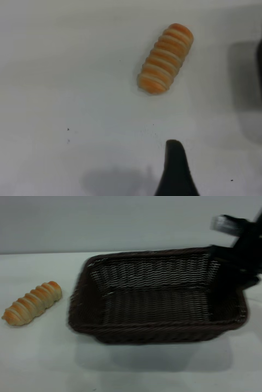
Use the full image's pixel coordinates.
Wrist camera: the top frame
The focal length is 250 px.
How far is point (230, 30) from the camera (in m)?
0.517
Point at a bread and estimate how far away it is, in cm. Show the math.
Location: (165, 59)
Opposite edges: (147, 92), (183, 26)
Size in pixels = √((183 − 147)² + (92 − 26)²) = 75 px
Real size ≈ 14.5 cm
Depth = focal length × real size / size in pixels = 250 × 14.5 / 75 = 48.3 cm
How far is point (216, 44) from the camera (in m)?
0.508
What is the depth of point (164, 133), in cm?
45.3
